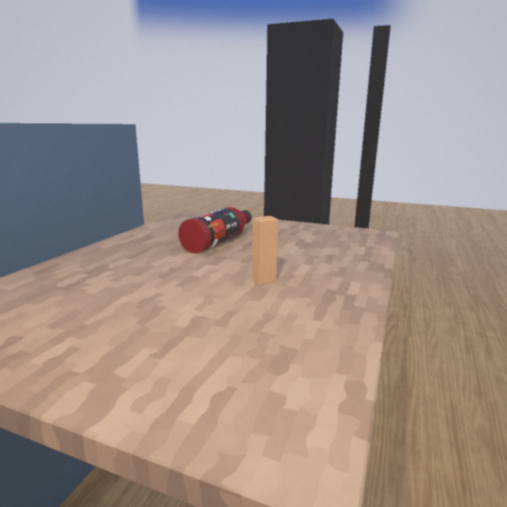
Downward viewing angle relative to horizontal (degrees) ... 19
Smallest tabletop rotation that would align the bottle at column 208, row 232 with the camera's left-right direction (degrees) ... 60
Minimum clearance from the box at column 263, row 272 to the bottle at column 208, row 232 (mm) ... 134
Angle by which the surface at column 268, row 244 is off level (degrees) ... 90
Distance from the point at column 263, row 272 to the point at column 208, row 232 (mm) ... 164
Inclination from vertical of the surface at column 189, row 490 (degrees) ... 0
